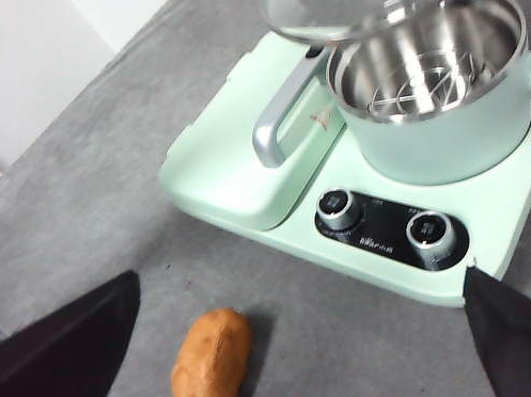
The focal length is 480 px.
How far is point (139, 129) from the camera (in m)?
0.756
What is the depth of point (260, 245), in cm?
51.0
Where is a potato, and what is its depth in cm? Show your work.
Pixel: (208, 374)
Edges: (177, 355), (243, 377)
Apparent span = √((243 - 177)² + (377 - 355)²) = 70 px
Physical span ≈ 5.9 cm
Depth = focal length · physical span / apparent span = 480 · 5.9 / 70 = 40.5 cm
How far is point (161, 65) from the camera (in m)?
0.863
